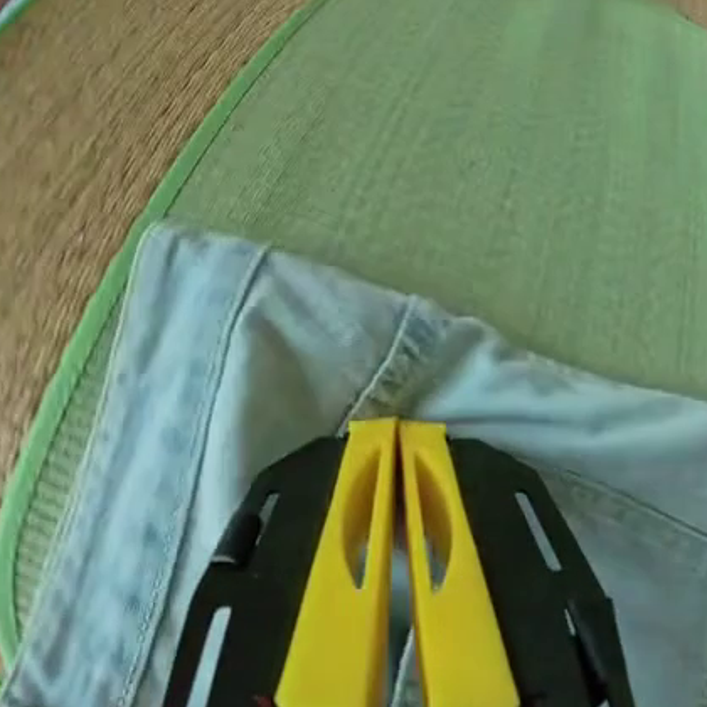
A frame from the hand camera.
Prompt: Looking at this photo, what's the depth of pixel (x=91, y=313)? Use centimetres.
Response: 22.5

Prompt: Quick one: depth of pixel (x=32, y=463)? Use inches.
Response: 7.7

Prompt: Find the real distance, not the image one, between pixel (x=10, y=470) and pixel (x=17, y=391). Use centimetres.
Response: 4.0

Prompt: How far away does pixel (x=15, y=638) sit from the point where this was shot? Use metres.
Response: 0.163

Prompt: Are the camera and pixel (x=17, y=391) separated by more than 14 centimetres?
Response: Yes

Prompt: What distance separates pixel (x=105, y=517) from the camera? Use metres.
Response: 0.177

